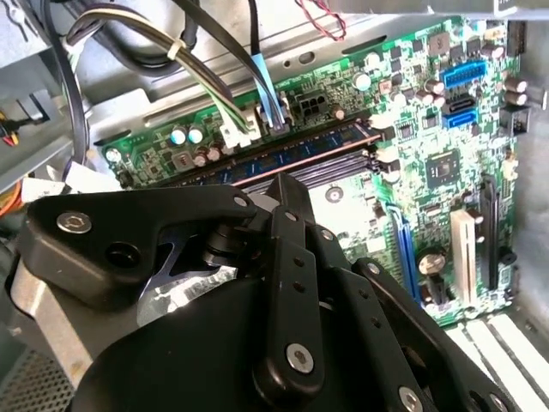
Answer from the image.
1. Estimate the distance from the camera to the ram seen at (x=292, y=155). Tell me briefly.
Its depth is about 0.181 meters.
2. What's the depth to the surface at (x=318, y=32)? Tell me briefly.
Maybe 0.186 meters.
3. What's the depth of the surface at (x=225, y=201) in this frame? Tell me briefly.
Close to 0.109 meters.
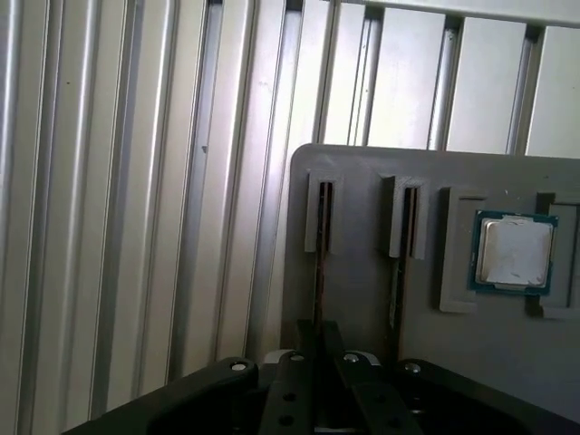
4. Estimate the distance from the camera to the processor chip seen at (x=514, y=253). Tell me briefly.
Its depth is about 0.158 meters.
5. What's the depth to the grey holder seen at (x=362, y=300)? Tell me briefly.
Maybe 0.172 meters.
6. What's the depth of the surface at (x=536, y=356) in this frame? Tell me briefly.
Close to 0.172 meters.
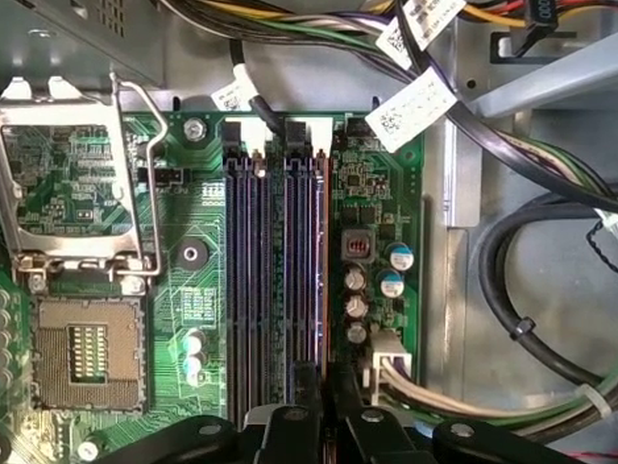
7. Estimate the distance from the camera to the ram seen at (x=322, y=264). Tell me briefly.
Its depth is about 0.167 meters.
8. What's the depth to the open processor socket seen at (x=88, y=349)? Tell me briefly.
Maybe 0.186 meters.
9. What's the depth of the surface at (x=145, y=452) in this frame? Tell me briefly.
Close to 0.094 meters.
